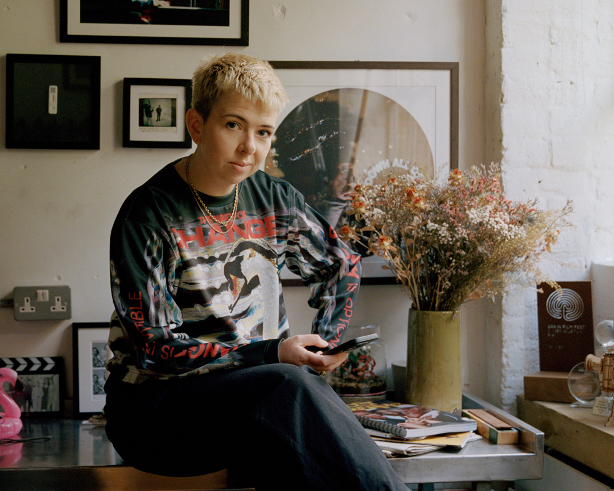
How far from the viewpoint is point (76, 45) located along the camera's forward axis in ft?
8.03

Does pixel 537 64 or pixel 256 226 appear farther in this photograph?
pixel 537 64

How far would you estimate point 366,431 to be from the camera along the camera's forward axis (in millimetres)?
1843

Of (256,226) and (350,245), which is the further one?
(350,245)

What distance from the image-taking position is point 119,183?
2.48m

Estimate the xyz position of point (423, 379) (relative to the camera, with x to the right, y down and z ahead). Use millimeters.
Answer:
(335, 389, 2282)

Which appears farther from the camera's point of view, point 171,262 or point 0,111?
point 0,111

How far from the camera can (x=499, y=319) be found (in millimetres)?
2569

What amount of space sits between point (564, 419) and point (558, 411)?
50 millimetres

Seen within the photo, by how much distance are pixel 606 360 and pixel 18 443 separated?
162cm

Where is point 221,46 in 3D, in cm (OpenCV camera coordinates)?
(-27, -63, 251)

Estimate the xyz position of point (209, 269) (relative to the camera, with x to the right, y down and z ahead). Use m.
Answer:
(-0.25, 0.06, 2.00)

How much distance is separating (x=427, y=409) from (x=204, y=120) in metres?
1.01

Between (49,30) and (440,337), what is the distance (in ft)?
5.00

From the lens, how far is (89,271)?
2464 mm

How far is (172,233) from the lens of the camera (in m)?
1.96

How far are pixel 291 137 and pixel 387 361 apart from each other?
31.4 inches

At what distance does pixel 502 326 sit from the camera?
2.55 m

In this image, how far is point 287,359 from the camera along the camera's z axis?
1808 millimetres

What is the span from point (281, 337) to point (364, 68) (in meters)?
0.98

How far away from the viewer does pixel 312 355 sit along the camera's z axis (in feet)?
5.87
